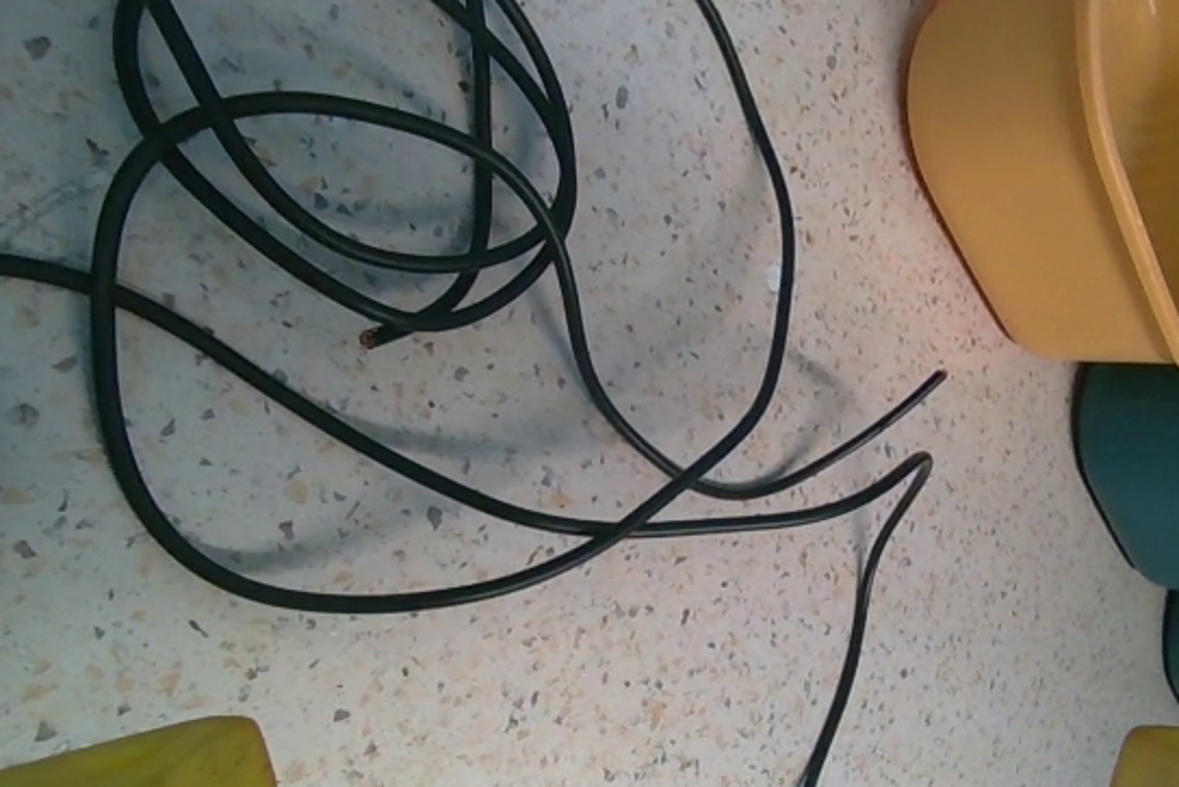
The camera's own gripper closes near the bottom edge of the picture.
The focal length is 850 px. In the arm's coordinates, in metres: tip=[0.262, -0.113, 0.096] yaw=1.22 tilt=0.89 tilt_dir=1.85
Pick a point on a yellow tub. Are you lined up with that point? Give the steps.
Yellow tub: pixel (1102, 85)
Going straight down, the gripper lands at: (360, 646)
Gap right in the picture ≈ 0.163 m
Gap up in the picture ≈ 0.131 m
Picture right, in the arm's axes = (cos(yaw), sin(yaw)) = (cos(1.22), sin(1.22)) = (0.344, 0.939)
Picture up, in the arm's axes = (-sin(yaw), cos(yaw)) = (-0.939, 0.344)
Move = gap right · picture right + gap up · picture up = 0.163 · (0.344, 0.939) + 0.131 · (-0.939, 0.344) = (-0.067, 0.198) m
New position = tip + move = (0.262, -0.113) + (-0.067, 0.198) = (0.195, 0.085) m
Distance to move = √((-0.067)² + 0.198²) = 0.209 m
Lined up (within 0.02 m)? 0.209 ≥ 0.02, so no
